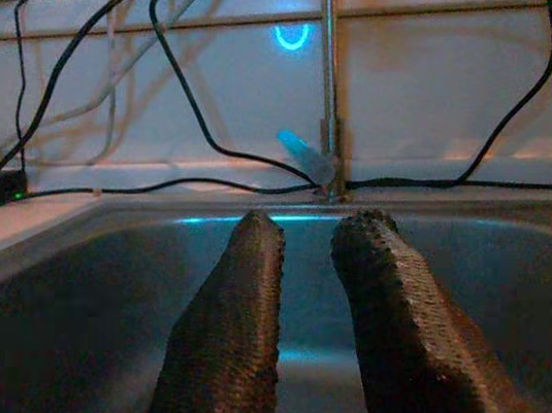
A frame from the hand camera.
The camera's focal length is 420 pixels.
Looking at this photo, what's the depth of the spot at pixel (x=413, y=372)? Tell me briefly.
The spot at pixel (x=413, y=372) appears at a camera distance of 62 millimetres.
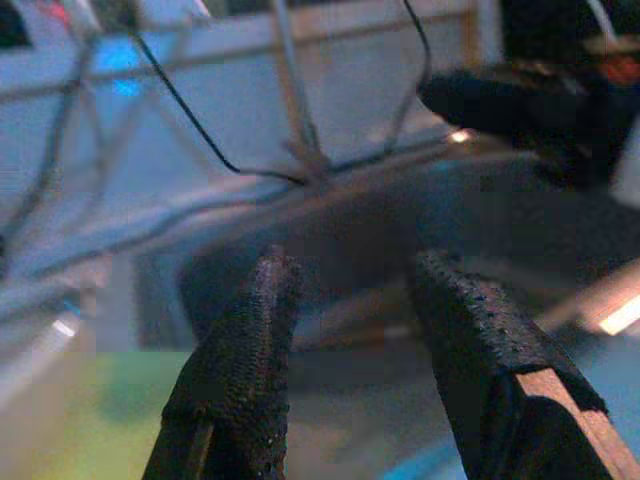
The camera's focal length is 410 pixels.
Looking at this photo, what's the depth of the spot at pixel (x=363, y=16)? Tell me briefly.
The spot at pixel (x=363, y=16) appears at a camera distance of 564 millimetres.
